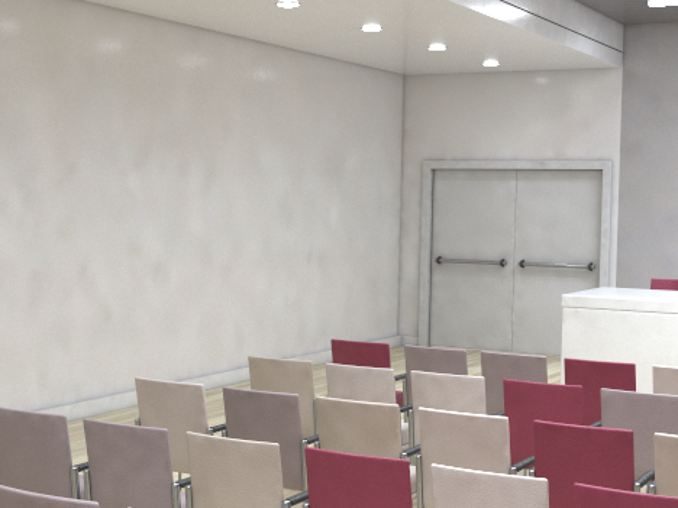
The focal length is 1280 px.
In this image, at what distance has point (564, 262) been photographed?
16.1 m

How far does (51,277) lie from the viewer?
407 inches

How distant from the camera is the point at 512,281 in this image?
643 inches

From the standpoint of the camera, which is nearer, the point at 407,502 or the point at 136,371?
the point at 407,502

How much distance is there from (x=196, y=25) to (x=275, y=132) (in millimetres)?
2019

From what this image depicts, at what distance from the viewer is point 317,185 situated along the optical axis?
1467 centimetres

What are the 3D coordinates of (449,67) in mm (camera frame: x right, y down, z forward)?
(1318, -2250, 15699)

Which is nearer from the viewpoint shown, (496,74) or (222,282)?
(222,282)

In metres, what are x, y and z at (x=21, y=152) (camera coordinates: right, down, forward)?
(-2.50, -0.80, 9.92)

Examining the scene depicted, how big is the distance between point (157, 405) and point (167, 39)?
559 cm

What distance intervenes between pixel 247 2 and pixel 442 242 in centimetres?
676

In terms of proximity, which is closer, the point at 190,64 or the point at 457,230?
the point at 190,64

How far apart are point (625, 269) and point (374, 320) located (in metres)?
3.05

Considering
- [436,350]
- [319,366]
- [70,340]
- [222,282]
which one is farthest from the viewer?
[319,366]

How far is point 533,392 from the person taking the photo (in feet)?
24.0

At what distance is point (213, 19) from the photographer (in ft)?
38.1

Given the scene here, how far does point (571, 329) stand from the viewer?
1215 centimetres

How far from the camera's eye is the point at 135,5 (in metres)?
10.7

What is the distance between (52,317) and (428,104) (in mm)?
7578

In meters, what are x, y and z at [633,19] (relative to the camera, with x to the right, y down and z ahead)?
(3.34, -2.68, 15.12)

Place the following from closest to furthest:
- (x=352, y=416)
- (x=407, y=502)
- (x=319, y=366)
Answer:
(x=407, y=502)
(x=352, y=416)
(x=319, y=366)

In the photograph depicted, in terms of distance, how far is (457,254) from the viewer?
16637mm

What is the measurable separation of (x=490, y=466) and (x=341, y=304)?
9.21m
